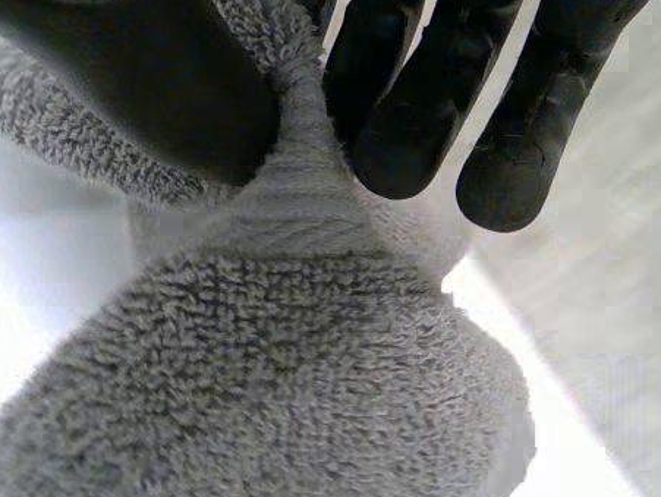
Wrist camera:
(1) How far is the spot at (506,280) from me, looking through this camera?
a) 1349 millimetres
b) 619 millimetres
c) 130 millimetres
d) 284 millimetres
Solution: b) 619 millimetres
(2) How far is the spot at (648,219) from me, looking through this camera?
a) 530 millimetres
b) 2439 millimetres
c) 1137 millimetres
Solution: a) 530 millimetres
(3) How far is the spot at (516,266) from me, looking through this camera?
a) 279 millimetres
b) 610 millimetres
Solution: b) 610 millimetres
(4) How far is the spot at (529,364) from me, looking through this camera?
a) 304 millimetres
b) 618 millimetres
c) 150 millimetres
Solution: b) 618 millimetres
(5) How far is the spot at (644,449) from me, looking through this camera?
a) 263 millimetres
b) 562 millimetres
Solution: b) 562 millimetres
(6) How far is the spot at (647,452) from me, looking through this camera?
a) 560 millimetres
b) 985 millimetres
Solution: a) 560 millimetres
